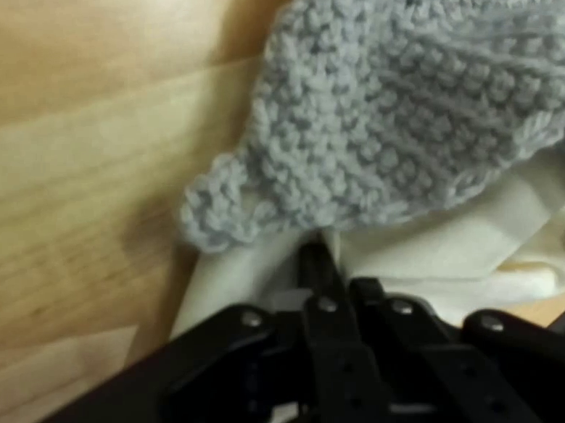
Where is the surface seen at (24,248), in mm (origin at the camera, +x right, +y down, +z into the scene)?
(-59, 9, 117)

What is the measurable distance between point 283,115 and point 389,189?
0.120 feet

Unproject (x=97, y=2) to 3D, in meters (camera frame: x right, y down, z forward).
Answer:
(-0.040, -0.045, 0.113)

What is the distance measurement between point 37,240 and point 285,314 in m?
0.061

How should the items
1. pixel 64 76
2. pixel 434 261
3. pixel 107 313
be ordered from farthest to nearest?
pixel 434 261
pixel 107 313
pixel 64 76

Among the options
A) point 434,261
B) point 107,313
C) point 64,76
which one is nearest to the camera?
point 64,76

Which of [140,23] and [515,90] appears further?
[515,90]

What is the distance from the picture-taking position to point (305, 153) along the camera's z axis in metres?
0.139

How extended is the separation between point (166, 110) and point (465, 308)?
0.420ft

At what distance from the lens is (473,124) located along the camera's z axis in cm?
14.4

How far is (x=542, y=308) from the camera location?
316 mm

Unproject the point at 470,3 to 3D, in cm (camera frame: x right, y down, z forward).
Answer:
(5.2, -5.8, 15.4)

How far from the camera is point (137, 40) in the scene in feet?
0.397

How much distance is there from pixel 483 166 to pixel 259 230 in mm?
62

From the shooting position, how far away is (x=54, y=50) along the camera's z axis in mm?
110

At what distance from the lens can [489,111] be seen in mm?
143

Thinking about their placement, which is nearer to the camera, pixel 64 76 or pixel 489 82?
pixel 64 76

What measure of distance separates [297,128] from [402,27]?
0.039m

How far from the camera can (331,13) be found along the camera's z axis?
133mm

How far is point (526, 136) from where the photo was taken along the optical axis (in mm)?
141

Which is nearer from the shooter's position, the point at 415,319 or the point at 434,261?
the point at 415,319

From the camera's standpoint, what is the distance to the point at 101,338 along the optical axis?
5.39 inches

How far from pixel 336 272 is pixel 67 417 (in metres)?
0.083
